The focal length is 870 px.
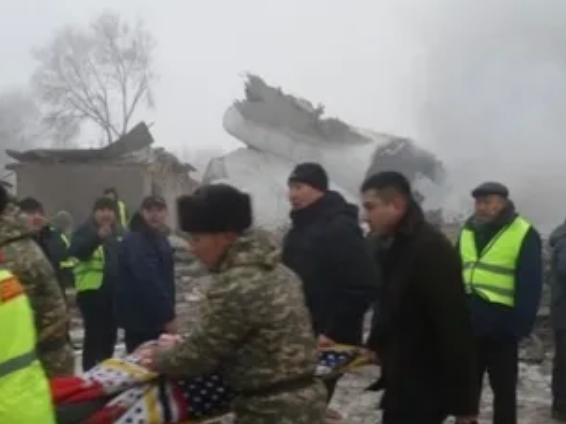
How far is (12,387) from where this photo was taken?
253 cm

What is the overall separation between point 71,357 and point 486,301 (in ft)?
9.49

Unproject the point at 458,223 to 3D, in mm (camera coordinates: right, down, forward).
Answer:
(4241, 291, 21408)

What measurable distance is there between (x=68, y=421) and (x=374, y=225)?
1610mm

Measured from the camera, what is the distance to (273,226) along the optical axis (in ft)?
80.8

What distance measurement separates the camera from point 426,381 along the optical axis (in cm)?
385

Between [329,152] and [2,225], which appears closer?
[2,225]

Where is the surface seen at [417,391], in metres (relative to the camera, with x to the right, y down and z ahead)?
(0.59, 0.79, 3.84)

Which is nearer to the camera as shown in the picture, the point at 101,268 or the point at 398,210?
the point at 398,210

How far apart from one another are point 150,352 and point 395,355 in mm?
1148

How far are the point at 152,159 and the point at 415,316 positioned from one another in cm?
1887

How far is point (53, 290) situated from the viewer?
3.85 m

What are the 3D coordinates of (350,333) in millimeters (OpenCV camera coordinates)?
(349, 635, 4529)

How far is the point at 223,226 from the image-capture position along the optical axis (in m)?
3.20

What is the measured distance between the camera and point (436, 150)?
2916cm

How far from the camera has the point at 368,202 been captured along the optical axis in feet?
13.0

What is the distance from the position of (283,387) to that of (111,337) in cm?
455

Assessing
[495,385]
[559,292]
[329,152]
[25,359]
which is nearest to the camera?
[25,359]

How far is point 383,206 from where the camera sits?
392cm

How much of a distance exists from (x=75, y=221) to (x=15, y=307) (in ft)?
62.7

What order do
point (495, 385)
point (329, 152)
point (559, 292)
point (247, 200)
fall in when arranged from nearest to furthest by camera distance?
point (247, 200) < point (495, 385) < point (559, 292) < point (329, 152)

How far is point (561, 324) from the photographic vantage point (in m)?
6.89
